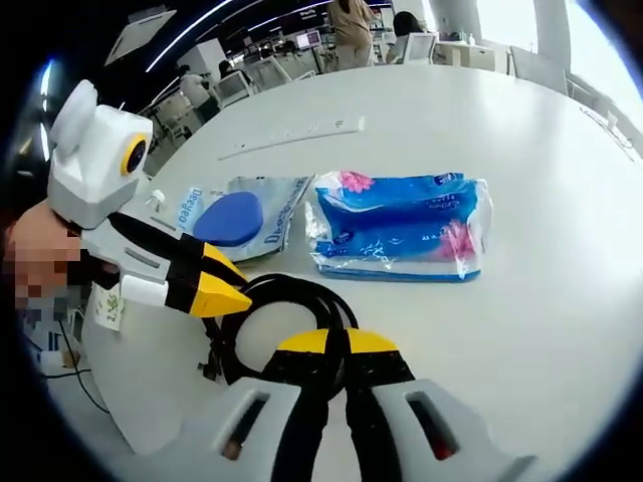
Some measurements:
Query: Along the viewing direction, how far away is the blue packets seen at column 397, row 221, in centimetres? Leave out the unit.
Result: 15.5
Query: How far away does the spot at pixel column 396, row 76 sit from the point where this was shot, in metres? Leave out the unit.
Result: 0.462
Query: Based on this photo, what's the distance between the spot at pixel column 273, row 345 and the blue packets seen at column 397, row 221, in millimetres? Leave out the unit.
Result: 132
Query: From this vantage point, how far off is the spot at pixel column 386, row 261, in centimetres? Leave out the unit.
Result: 14.9
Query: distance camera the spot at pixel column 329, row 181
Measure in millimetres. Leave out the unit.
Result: 182
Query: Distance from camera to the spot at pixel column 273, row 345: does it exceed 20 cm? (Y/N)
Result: N.
